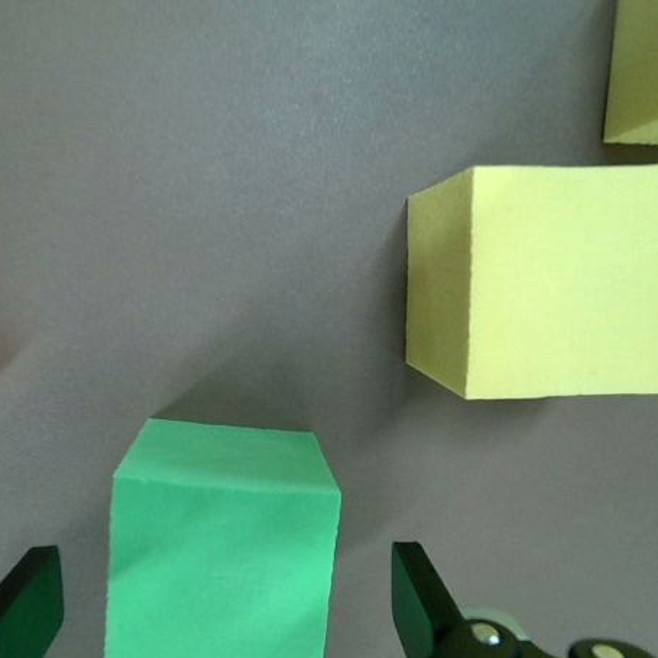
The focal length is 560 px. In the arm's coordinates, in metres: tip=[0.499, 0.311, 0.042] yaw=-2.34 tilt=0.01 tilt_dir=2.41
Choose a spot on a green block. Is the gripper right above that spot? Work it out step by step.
Green block: at (226, 512)
Going straight down, the gripper lands at: (226, 553)
Gap right in the image ≈ 0.000 m
Gap up in the image ≈ 0.017 m
Image right, in the arm's axes = (cos(yaw), sin(yaw)) = (cos(-2.34), sin(-2.34)) = (-0.696, -0.718)
Image up, in the arm's axes = (-sin(yaw), cos(yaw)) = (0.718, -0.696)
Move = gap right * image right + gap up * image up = 0.000 * (-0.696, -0.718) + 0.017 * (0.718, -0.696) = (0.012, -0.012) m
New position = tip + move = (0.499, 0.311) + (0.012, -0.012) = (0.511, 0.299) m
Length of the move = sqrt(0.012^2 + (-0.012)^2) = 0.017 m
Lined up (within 0.02 m)? 0.017 < 0.02, so yes
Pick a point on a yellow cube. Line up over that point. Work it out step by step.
Yellow cube: at (557, 278)
Going straight down, the gripper lands at: (226, 553)
Gap right in the image ≈ 0.086 m
Gap up in the image ≈ 0.079 m
Image right, in the arm's axes = (cos(yaw), sin(yaw)) = (cos(-2.34), sin(-2.34)) = (-0.696, -0.718)
Image up, in the arm's axes = (-sin(yaw), cos(yaw)) = (0.718, -0.696)
Move = gap right * image right + gap up * image up = 0.086 * (-0.696, -0.718) + 0.079 * (0.718, -0.696) = (-0.003, -0.117) m
New position = tip + move = (0.499, 0.311) + (-0.003, -0.117) = (0.496, 0.194) m
Length of the move = sqrt((-0.003)^2 + (-0.117)^2) = 0.117 m
Lined up already (within 0.02 m)? 0.117 >= 0.02, so no
